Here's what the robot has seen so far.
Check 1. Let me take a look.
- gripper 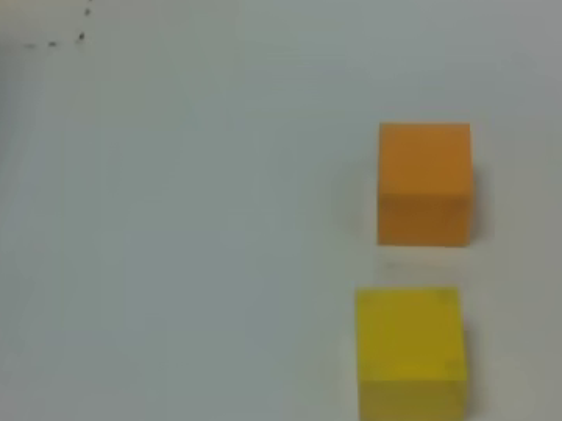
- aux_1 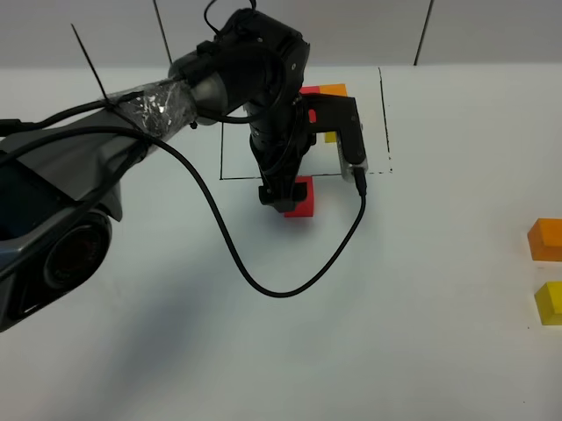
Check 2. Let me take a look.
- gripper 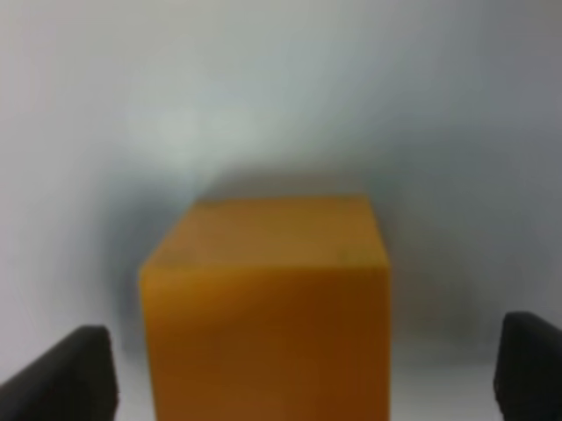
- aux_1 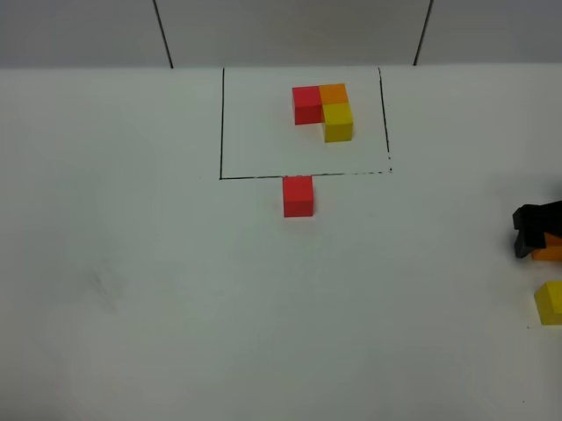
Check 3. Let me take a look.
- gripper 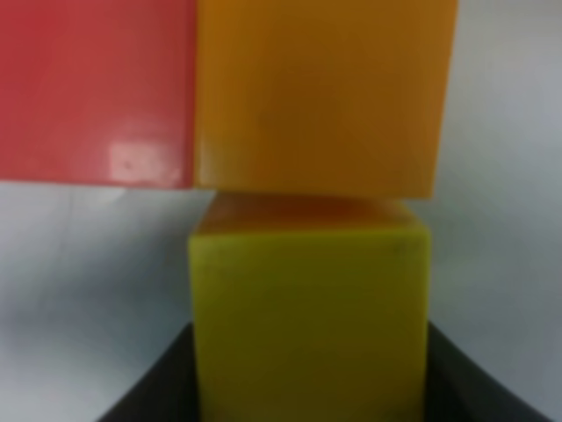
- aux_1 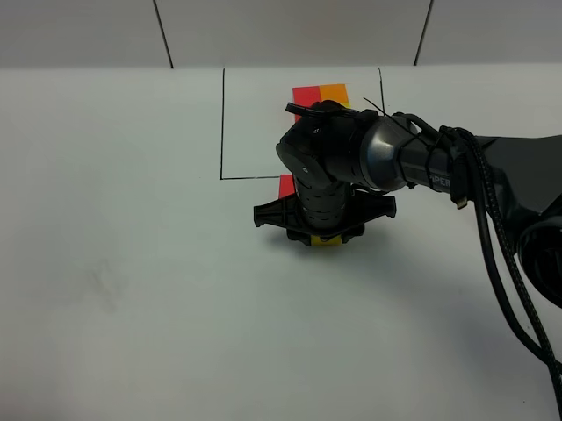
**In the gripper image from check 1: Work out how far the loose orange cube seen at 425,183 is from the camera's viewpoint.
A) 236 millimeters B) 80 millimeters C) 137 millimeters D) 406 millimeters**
D

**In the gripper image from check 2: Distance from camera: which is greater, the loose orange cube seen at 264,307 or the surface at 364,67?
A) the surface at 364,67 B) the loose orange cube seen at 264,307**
A

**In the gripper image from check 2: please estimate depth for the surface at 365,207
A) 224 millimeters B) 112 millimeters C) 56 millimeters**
B

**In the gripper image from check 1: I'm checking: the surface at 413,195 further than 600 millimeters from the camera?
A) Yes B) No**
B

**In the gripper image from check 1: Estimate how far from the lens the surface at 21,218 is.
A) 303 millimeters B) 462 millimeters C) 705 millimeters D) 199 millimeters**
B

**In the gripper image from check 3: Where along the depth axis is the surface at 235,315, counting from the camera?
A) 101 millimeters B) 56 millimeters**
A

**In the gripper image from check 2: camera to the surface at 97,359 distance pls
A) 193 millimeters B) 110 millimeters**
B

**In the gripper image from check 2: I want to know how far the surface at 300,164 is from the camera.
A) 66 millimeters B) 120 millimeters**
B

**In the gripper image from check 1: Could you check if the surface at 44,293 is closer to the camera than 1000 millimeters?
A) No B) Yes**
B

